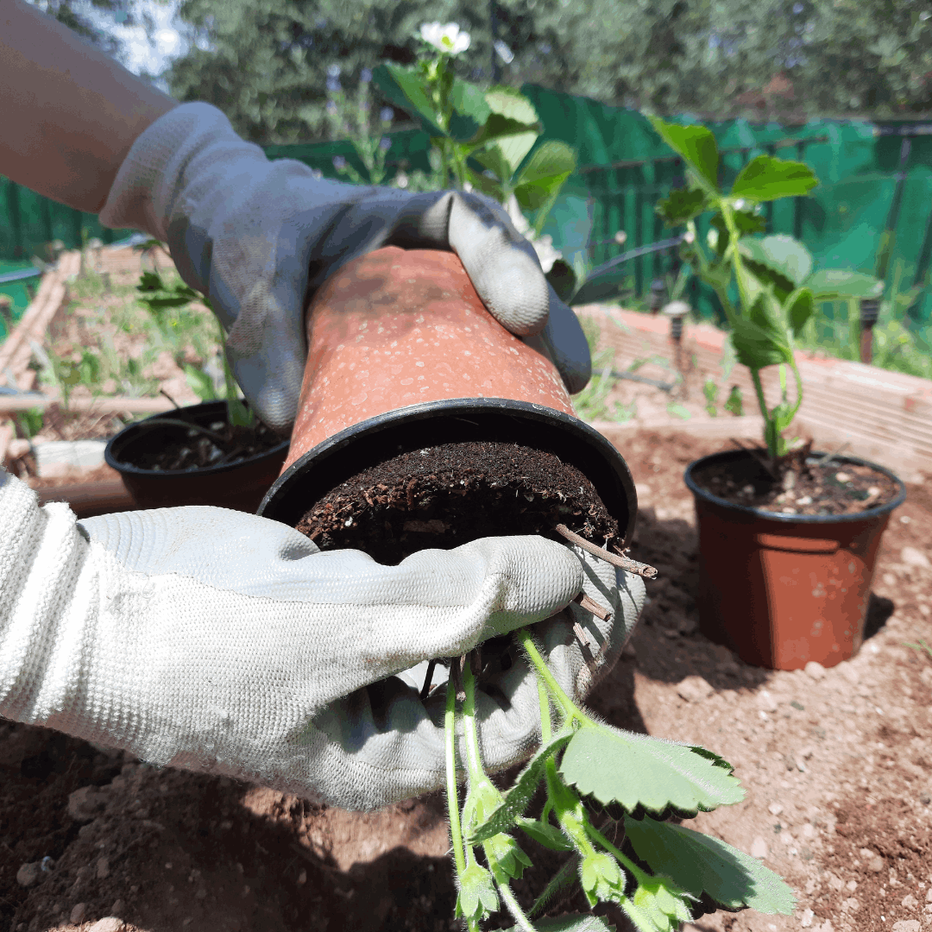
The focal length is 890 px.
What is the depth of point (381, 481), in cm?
26.1
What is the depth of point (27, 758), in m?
0.351
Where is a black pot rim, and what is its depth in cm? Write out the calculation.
Location: (461, 412)
Edges: (279, 476), (608, 443)
Apparent size = √((608 - 279)² + (476 - 443)²) = 331 px
Actual size ≈ 9.6 cm
Depth = focal length · actual size / apparent size = 890 · 9.6 / 331 = 25.8 cm
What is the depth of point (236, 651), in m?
0.249
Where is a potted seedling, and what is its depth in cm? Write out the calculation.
Location: (775, 488)
Edges: (708, 129), (804, 663)
Apparent size = √((804 - 708)² + (663 - 129)²) = 543 px
Actual size ≈ 26.5 cm
Depth = focal length · actual size / apparent size = 890 · 26.5 / 543 = 43.4 cm
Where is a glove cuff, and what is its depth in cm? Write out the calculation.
Location: (164, 166)
Edges: (110, 226), (217, 109)
Apparent size = √((217 - 110)² + (226 - 109)²) = 159 px
Actual size ≈ 6.9 cm
Depth = focal length · actual size / apparent size = 890 · 6.9 / 159 = 38.6 cm
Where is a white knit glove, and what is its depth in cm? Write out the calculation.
Location: (305, 242)
Edges: (111, 193), (577, 324)
Apparent size = √((577 - 111)² + (324 - 193)²) = 484 px
Actual size ≈ 19.4 cm
Depth = focal length · actual size / apparent size = 890 · 19.4 / 484 = 35.7 cm
